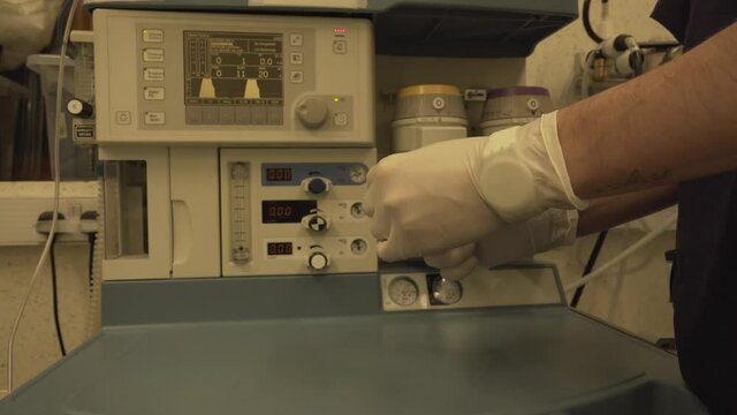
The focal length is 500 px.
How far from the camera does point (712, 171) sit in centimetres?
44

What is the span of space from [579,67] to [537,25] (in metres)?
0.40

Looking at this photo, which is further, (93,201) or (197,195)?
(93,201)

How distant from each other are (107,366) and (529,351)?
1.91 feet

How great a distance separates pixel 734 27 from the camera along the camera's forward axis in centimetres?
39

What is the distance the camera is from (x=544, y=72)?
1.34 meters

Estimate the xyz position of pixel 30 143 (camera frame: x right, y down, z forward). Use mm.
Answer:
(-830, -157, 1225)

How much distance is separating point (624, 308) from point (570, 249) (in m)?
0.24

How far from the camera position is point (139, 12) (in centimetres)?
79

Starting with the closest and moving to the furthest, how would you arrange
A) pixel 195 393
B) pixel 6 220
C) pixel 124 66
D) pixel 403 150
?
pixel 195 393
pixel 124 66
pixel 403 150
pixel 6 220

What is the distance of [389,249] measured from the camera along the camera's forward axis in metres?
0.70

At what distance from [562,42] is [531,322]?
2.71ft

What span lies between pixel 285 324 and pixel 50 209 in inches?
26.7

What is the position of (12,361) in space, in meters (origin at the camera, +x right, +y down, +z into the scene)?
(-0.79, 0.34, 1.11)

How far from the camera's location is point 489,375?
0.62 m

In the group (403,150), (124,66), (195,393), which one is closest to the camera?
(195,393)

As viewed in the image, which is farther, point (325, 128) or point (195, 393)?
point (325, 128)

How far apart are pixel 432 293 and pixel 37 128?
104 cm

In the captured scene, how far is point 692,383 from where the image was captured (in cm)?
60

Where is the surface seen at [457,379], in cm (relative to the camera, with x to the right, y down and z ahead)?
(11, 21, 61)

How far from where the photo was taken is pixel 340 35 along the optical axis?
2.77 feet

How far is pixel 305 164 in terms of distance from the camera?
89cm

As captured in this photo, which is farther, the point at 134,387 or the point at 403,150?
the point at 403,150
